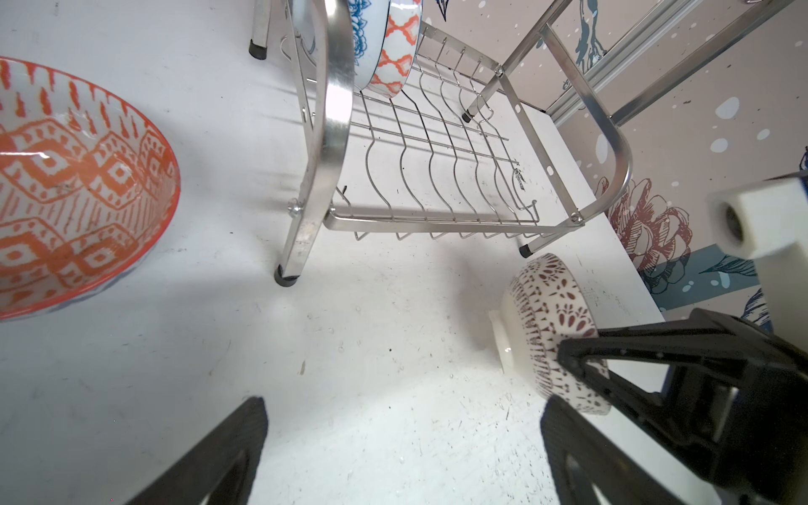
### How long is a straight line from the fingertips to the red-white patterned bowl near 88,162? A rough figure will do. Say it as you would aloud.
twenty-one centimetres

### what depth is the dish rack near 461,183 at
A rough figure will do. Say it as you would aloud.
thirty-eight centimetres

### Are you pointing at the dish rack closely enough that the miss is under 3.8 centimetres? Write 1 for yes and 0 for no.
0

